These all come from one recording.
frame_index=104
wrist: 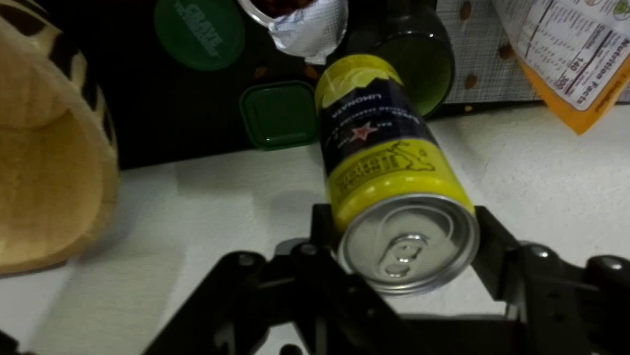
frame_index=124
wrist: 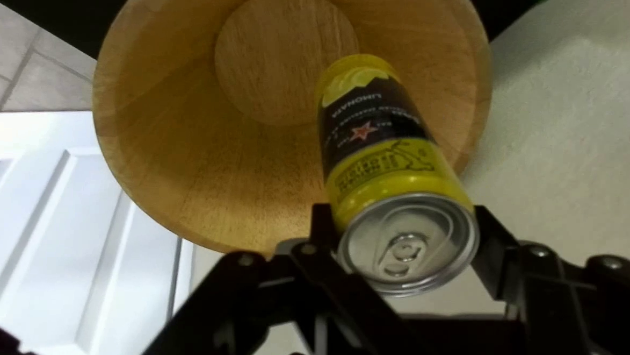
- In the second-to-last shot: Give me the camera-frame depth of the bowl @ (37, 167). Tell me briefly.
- About 437 mm from the camera.
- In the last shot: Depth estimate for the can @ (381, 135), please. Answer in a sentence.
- I'd estimate 156 mm.
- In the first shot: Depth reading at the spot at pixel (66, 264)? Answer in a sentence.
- Its depth is about 429 mm.
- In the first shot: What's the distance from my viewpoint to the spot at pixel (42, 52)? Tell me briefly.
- 258 mm or so.
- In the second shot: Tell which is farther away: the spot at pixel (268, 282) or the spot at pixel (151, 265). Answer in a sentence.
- The spot at pixel (151, 265), it's more distant.
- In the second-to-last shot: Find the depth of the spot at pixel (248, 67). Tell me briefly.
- 430 mm from the camera.
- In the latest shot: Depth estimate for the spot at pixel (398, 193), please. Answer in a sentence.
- I'd say 132 mm.
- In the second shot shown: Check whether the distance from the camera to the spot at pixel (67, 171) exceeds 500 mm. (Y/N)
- Y
